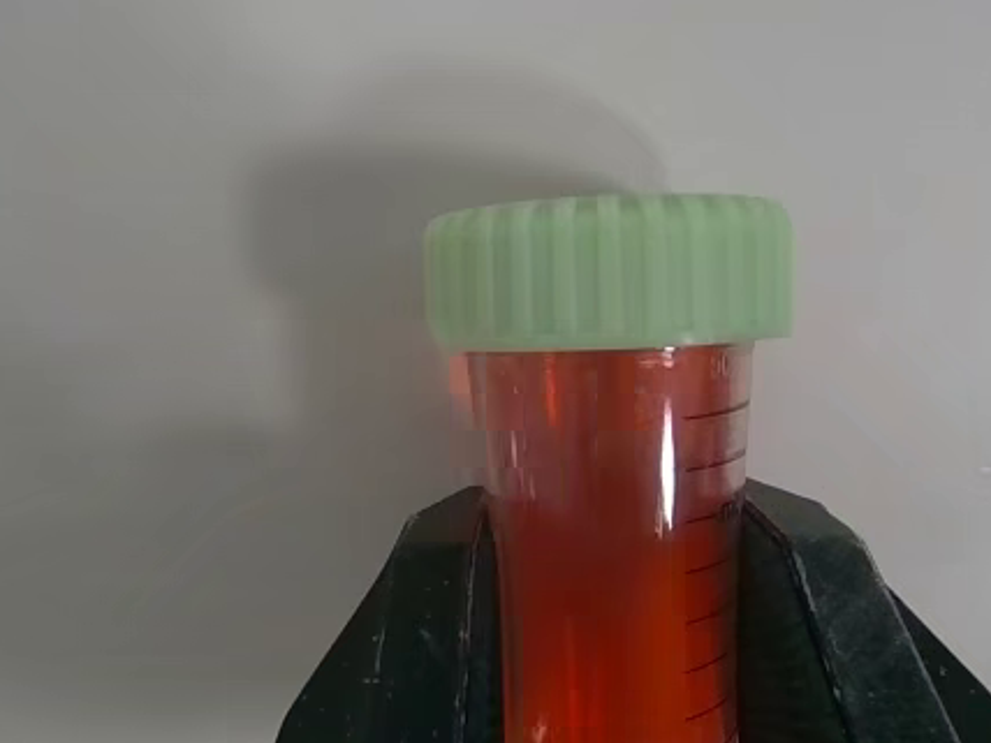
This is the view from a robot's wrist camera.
grip width for the pale green cap at column 610, row 274: 13 mm
the pale green cap at column 610, row 274 distance to camera: 75 mm
the pale green cap at column 610, row 274 actual length: 35 mm
